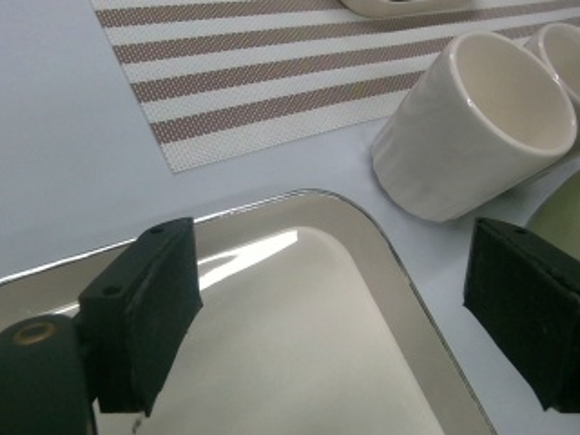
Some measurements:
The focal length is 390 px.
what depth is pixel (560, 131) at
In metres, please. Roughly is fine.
Roughly 0.16m.
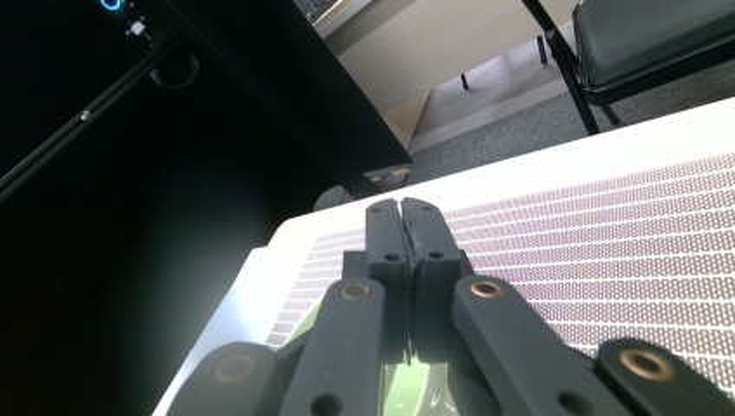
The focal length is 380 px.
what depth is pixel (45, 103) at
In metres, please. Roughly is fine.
Roughly 1.07m.
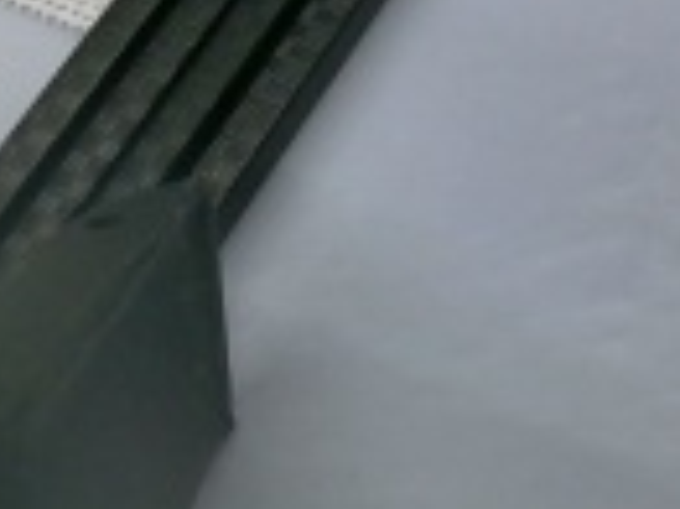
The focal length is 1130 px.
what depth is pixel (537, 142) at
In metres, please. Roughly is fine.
Roughly 0.11m.
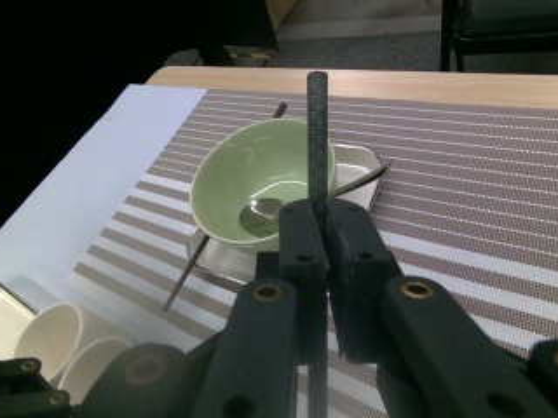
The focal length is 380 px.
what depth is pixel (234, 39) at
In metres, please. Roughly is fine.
Roughly 1.51m.
